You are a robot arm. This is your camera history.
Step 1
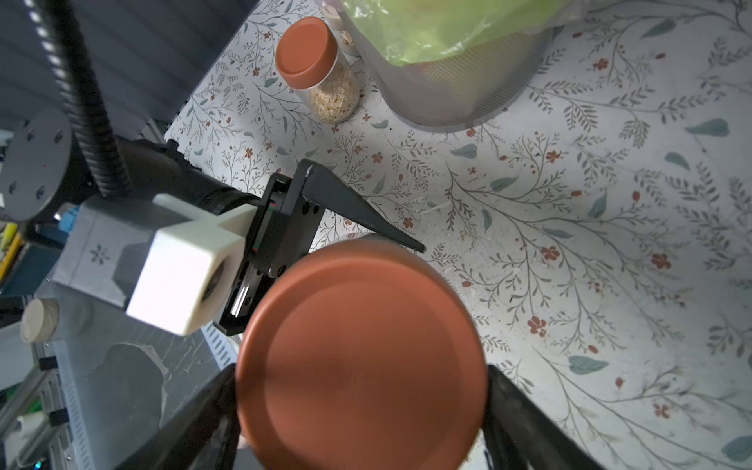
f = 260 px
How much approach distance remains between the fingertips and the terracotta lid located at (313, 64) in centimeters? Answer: Approximately 31.0 cm
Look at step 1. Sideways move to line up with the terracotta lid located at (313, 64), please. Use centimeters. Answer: Left: 6.6 cm
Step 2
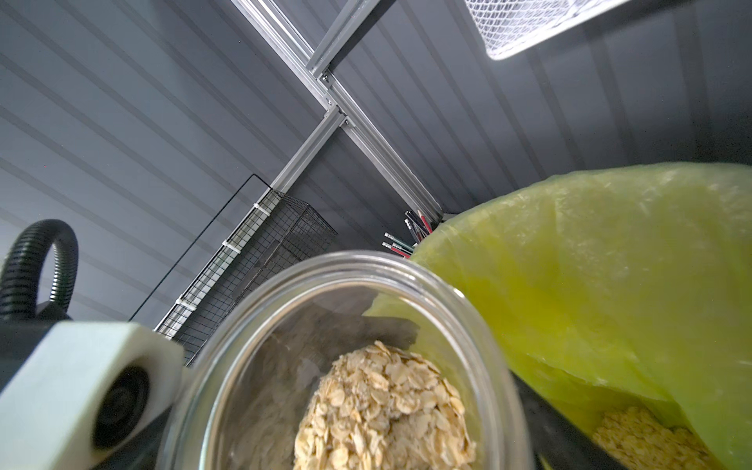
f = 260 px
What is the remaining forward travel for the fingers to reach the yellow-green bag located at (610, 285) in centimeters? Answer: Approximately 7.6 cm
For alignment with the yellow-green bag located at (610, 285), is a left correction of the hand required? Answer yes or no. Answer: No
